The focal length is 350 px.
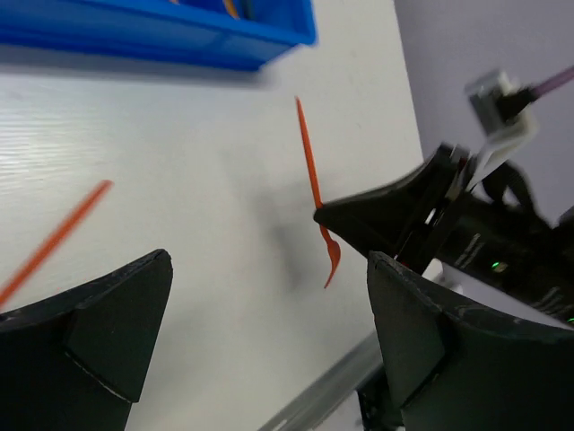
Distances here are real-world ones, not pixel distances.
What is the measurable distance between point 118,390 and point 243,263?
266 mm

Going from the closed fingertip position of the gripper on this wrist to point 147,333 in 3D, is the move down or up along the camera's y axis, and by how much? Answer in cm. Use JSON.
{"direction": "down", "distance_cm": 2.4}

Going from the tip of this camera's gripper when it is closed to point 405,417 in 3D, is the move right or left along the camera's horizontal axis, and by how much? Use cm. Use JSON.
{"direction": "right", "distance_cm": 4.2}

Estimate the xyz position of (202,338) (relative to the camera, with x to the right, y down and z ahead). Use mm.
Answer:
(-74, 112, 331)

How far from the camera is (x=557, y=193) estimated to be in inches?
23.07

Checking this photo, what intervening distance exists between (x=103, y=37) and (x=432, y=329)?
281 millimetres

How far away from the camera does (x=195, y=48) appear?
1.001 ft

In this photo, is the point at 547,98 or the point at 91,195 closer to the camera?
the point at 91,195

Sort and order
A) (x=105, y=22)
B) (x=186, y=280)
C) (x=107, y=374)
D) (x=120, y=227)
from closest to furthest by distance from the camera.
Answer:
(x=107, y=374) < (x=105, y=22) < (x=120, y=227) < (x=186, y=280)

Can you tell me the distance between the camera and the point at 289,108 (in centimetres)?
43.2

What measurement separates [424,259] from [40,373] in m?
0.253

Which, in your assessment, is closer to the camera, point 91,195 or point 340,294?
point 91,195

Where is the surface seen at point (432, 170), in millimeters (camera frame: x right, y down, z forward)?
(112, -36, 259)

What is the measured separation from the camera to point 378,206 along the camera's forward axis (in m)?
0.293

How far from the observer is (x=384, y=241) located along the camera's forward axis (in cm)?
30.2

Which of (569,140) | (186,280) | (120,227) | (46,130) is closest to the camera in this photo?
(46,130)

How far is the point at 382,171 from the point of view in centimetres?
56.3

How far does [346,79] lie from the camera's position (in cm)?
51.6

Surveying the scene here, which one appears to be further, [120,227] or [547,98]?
[547,98]

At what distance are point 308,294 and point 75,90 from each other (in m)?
0.318

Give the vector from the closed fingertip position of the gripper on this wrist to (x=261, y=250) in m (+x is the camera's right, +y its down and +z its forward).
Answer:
(-0.015, 0.018, 0.237)

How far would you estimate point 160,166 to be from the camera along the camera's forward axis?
0.315 metres

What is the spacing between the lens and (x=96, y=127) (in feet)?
0.922

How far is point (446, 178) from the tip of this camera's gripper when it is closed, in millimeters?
170

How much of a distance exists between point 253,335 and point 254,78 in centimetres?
28.2

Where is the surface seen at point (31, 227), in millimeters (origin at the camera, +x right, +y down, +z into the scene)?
(-177, 6, 248)
